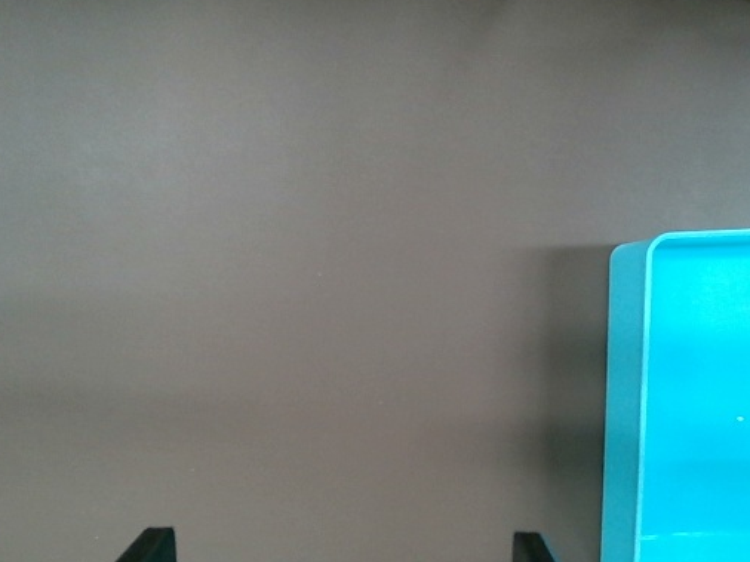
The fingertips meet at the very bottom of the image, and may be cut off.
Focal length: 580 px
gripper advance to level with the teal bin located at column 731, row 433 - 0.31m
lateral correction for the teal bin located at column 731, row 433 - Right
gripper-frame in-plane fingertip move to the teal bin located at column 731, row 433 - 0.30m to the right; 0.06m down
